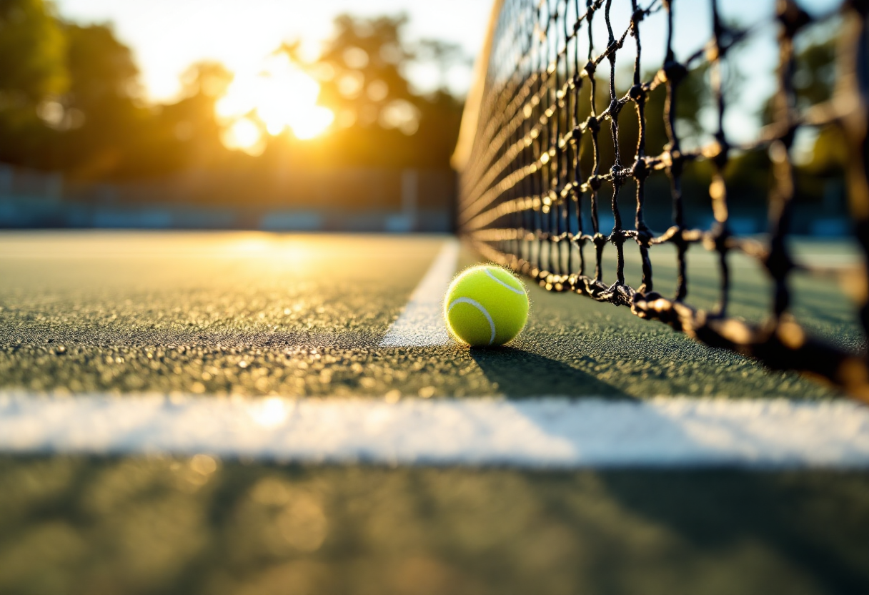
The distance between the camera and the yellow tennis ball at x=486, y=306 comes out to 82 centimetres.
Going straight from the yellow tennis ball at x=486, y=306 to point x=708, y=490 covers 30 centimetres.
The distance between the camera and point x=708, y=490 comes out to 55 centimetres.
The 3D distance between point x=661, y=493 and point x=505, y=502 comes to 8 centimetres.
